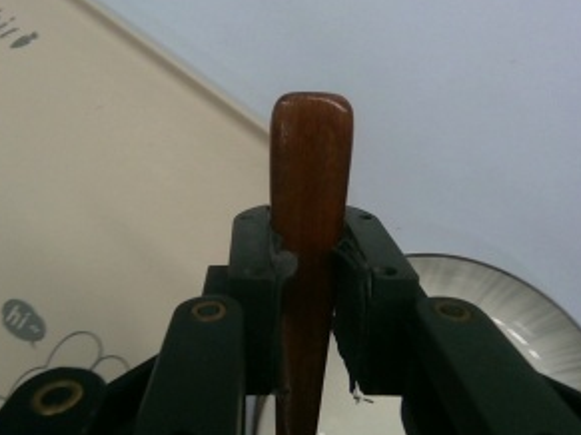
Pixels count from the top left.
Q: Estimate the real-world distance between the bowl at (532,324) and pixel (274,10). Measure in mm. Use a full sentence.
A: The segment joining the bowl at (532,324) and pixel (274,10) has a length of 251 mm.
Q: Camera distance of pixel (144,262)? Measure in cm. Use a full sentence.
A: In camera coordinates, pixel (144,262) has a depth of 25.6 cm.
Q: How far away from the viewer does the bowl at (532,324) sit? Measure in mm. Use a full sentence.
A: The distance between the lens and the bowl at (532,324) is 226 mm.
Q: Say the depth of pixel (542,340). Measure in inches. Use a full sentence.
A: Pixel (542,340) is at a depth of 8.9 in.
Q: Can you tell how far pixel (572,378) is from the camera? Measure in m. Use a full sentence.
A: The z-distance from the camera to pixel (572,378) is 0.222 m.
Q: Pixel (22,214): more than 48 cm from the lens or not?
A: No
